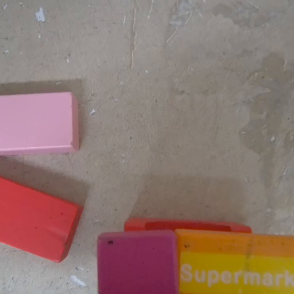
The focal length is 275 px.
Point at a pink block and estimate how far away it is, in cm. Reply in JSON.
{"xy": [19, 124], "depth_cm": 15.0}
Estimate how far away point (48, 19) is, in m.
0.170
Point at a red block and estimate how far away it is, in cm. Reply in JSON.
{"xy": [18, 214], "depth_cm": 14.6}
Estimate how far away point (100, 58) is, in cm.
16.8
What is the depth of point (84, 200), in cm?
16.1
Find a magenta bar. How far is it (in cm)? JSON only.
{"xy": [136, 265], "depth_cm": 9.8}
